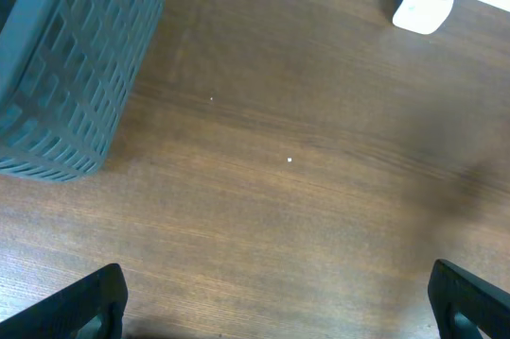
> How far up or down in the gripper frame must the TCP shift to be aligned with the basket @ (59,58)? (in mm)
up: 47 millimetres
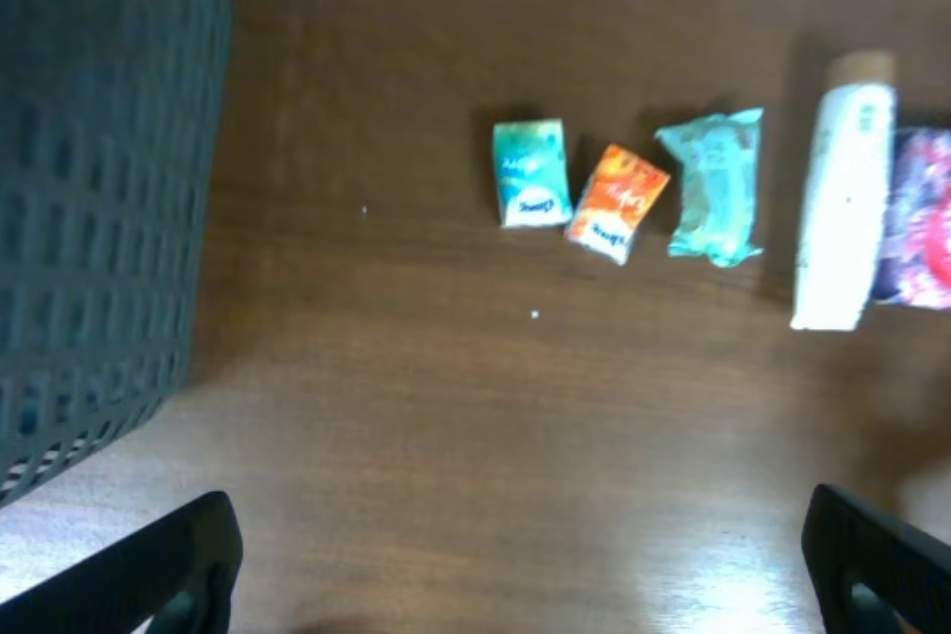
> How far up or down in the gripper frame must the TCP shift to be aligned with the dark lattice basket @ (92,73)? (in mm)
up: 60 millimetres
